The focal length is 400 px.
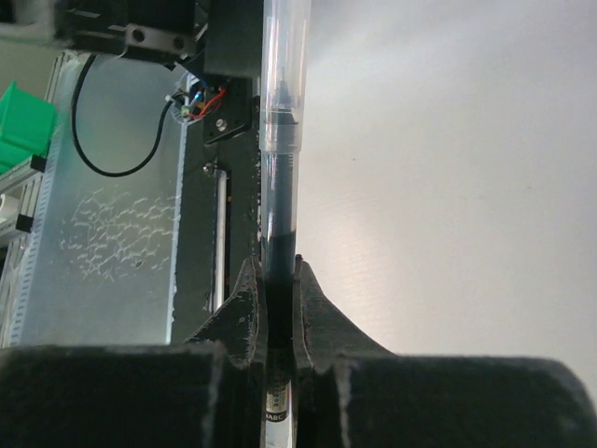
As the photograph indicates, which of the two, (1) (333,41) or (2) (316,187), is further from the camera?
(1) (333,41)

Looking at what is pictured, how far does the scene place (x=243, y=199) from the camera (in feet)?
1.428

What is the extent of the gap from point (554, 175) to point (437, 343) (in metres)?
0.143

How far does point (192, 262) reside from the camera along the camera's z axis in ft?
1.447

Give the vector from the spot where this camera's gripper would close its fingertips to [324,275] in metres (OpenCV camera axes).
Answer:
(0.029, 0.028, 0.205)

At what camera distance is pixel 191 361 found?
0.034 meters

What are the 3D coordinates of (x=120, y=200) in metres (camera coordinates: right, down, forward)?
(-0.252, -0.034, 0.561)

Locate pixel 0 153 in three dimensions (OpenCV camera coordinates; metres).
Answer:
(-0.566, -0.134, 0.738)

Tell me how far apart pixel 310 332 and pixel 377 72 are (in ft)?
1.184

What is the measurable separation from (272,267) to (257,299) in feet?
0.038

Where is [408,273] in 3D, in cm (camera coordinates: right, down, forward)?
(8.5, 3.8, 31.5)

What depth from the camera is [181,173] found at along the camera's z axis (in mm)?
503

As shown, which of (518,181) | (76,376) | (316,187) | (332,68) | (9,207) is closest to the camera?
(76,376)

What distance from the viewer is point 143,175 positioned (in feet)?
1.799

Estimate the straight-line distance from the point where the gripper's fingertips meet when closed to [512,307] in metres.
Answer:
0.196

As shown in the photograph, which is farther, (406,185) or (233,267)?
(233,267)

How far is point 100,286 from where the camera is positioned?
52.3cm

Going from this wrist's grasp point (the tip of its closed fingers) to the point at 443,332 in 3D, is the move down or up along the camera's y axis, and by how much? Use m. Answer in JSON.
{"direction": "down", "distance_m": 0.060}

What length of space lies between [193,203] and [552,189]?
0.355 m

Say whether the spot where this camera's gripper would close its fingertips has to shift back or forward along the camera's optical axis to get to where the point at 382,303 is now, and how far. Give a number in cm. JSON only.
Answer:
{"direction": "forward", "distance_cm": 16.9}

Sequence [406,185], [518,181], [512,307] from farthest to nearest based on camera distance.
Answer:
[406,185], [518,181], [512,307]

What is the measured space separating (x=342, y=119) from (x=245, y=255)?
0.544 ft

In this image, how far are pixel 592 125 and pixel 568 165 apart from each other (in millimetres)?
32

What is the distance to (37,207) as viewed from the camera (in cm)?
69.8

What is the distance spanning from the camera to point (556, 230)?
27.2 cm

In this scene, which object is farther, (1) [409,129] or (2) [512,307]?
(1) [409,129]

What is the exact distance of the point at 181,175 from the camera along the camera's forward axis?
502 mm
